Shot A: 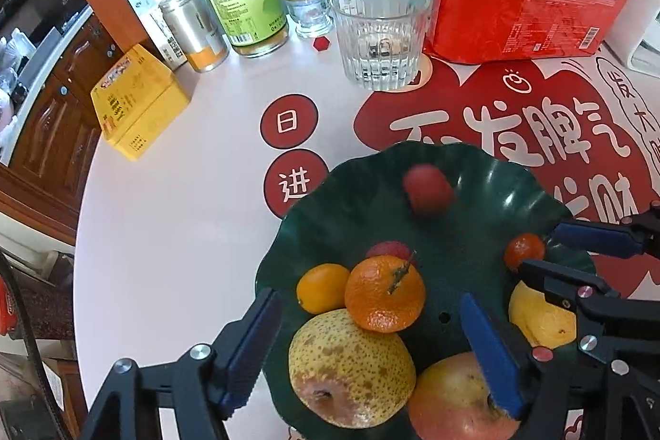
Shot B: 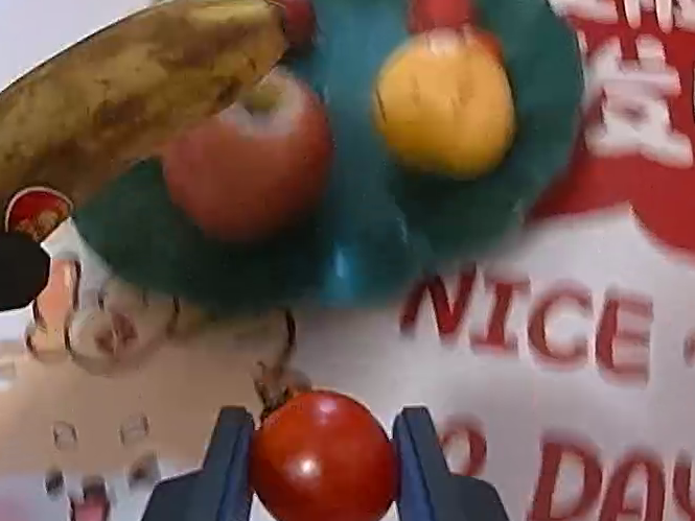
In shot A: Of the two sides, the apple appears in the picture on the right.
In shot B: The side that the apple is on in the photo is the left.
